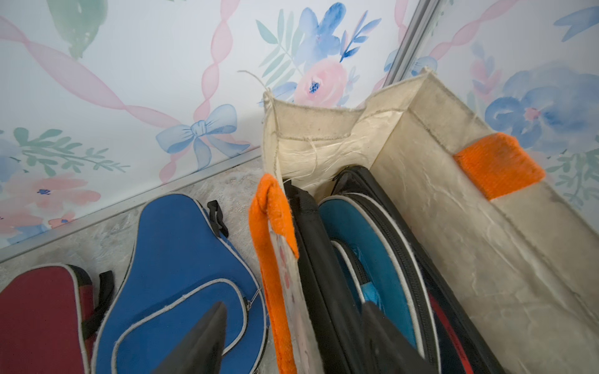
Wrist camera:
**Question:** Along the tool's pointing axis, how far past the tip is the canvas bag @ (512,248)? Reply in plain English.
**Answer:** Roughly 0.051 meters ahead of the tips.

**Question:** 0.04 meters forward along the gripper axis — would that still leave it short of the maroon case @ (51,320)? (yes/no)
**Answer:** yes

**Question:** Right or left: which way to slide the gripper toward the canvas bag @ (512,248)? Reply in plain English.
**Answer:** Going by the photo, right.

